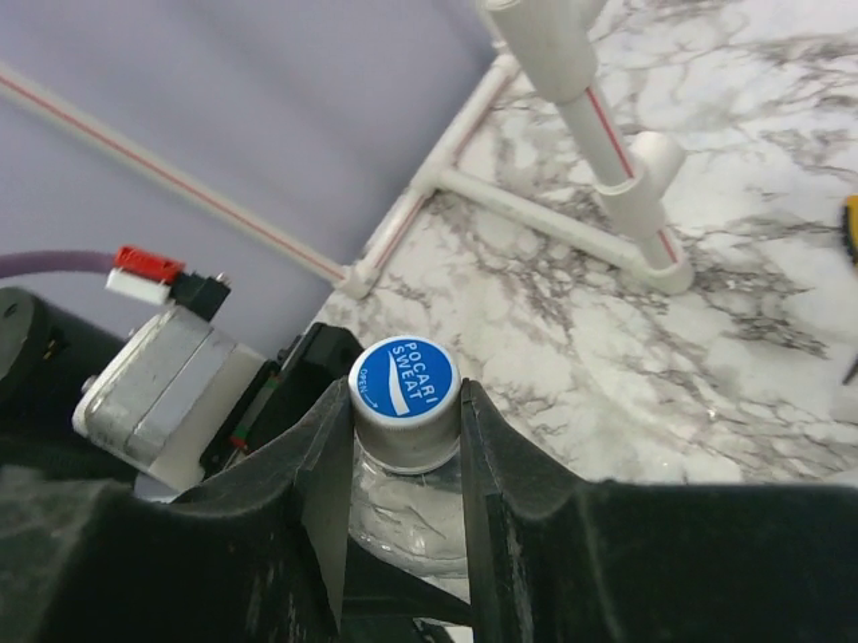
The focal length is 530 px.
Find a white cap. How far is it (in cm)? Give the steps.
Position in the image: (404, 381)
Endpoints: (404, 336), (404, 473)
Apparent span = 473 - 336 = 137 px
True span ≈ 3.6 cm
Depth = focal length × true span / apparent span = 530 × 3.6 / 137 = 13.9 cm
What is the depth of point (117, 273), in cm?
16.9
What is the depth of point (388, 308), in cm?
69.2
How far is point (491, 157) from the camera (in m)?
0.682
